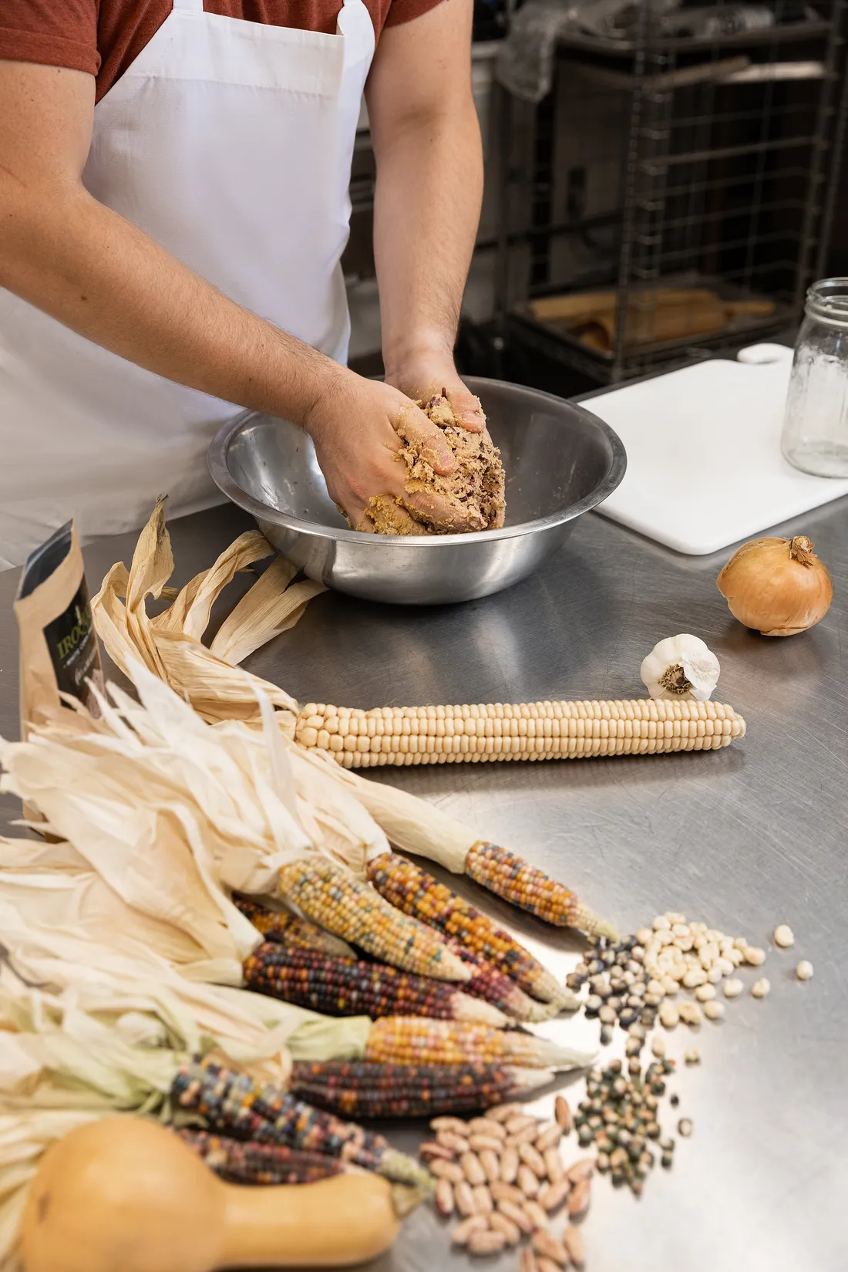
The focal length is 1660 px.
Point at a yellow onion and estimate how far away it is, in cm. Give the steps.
Location: (777, 585)
Edge pixels: (718, 578), (832, 594)
Size in the image = √((832 − 718)² + (594 − 578)²) = 115 px
Actual size ≈ 8.3 cm
Distance from the camera = focal length × actual size / size in the image = 1660 × 8.3 / 115 = 119.8 cm
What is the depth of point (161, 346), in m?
1.22
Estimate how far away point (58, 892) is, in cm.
97.1
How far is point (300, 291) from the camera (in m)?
1.47
